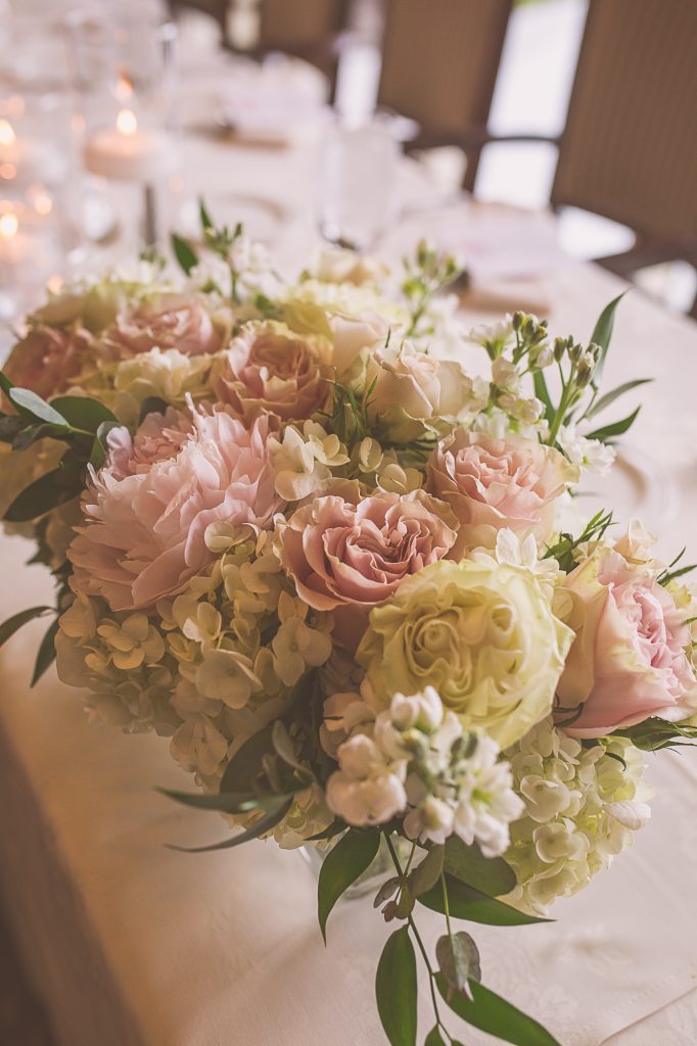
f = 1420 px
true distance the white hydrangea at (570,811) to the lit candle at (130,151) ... 0.81 m.
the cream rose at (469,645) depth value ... 0.58 m.
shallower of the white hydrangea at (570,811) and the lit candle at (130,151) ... The white hydrangea.
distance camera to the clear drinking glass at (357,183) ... 1.27 m.
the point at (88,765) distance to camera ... 0.80 m.
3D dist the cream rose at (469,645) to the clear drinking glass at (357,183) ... 0.78 m.
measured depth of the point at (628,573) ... 0.63 m.
